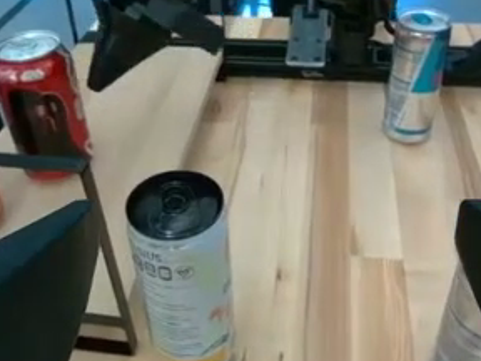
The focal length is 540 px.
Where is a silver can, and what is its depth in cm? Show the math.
Pixel: (182, 276)
Edge pixels: (140, 290), (231, 278)
Size in the image = √((231 − 140)² + (290 − 278)²) = 92 px
True size ≈ 5.3 cm
Distance = focal length × true size / size in the image = 540 × 5.3 / 92 = 31.1 cm
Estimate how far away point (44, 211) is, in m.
0.46
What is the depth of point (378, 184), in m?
0.55
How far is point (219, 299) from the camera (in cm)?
31.9
